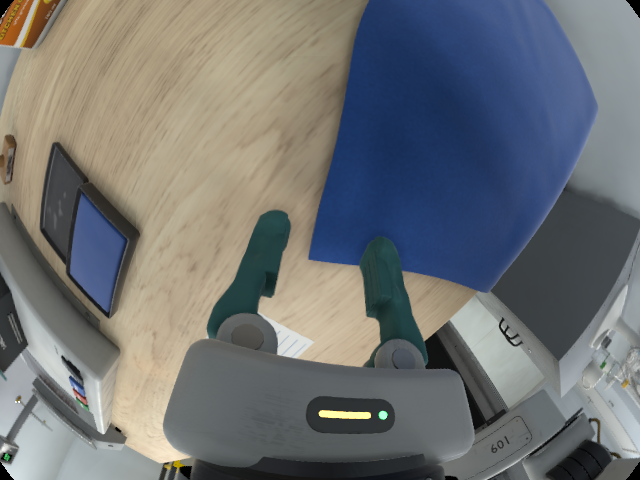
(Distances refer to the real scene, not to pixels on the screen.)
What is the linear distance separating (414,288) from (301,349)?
0.344 ft

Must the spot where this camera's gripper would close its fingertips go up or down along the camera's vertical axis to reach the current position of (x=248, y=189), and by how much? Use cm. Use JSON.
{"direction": "up", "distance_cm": 3.2}

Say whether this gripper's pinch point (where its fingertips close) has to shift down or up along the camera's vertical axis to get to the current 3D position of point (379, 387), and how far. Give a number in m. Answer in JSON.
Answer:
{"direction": "down", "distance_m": 0.031}

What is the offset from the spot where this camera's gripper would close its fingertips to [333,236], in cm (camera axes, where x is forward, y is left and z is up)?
(1.9, -0.4, 0.3)

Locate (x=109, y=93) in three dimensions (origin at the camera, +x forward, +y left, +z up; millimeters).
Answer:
(100, 159, 111)

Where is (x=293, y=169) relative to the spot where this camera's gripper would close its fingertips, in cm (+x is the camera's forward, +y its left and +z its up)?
(0.9, 1.9, 4.2)

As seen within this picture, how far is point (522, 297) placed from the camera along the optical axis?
0.462 meters

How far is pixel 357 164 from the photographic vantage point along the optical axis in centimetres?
12.7

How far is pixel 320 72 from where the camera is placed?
0.112 meters

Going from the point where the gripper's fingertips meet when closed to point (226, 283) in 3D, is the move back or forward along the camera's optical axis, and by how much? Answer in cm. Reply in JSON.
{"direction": "forward", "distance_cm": 3.5}

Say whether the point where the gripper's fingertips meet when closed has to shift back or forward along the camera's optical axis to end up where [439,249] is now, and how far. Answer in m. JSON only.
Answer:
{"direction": "forward", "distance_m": 0.027}

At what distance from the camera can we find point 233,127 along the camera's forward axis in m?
0.121

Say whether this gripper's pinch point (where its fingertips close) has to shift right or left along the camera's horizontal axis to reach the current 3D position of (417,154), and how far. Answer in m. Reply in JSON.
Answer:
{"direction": "right", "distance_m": 0.055}

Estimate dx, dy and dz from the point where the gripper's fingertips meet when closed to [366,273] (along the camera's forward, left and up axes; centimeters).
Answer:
(-0.7, -2.0, -1.6)

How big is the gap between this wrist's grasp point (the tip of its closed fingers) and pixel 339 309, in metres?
0.069

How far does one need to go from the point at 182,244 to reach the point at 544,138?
30.1cm

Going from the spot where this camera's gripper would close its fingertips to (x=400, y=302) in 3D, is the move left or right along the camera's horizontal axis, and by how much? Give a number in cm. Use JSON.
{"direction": "right", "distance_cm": 2.9}

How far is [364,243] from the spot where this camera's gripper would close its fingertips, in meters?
0.033

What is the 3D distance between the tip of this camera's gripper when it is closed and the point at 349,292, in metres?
0.057

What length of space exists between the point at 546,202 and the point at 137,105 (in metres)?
0.333
